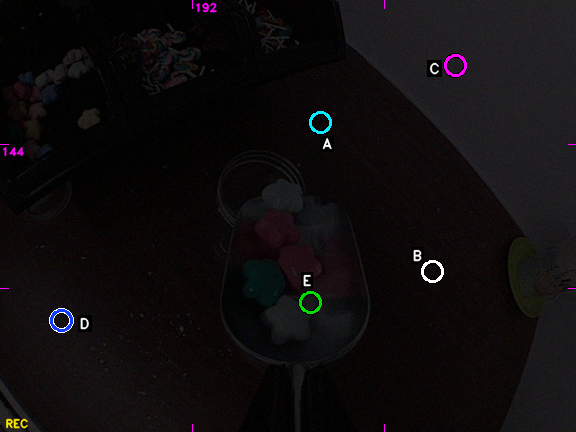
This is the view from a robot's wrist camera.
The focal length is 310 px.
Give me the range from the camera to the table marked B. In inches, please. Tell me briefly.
Close to 14.9in.
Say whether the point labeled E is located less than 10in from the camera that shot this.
Yes
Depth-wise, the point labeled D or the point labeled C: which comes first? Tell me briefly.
the point labeled D
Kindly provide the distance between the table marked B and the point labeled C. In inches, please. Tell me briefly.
The distance is about 13.5in.
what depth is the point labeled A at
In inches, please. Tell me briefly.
I'd say 16.1in.
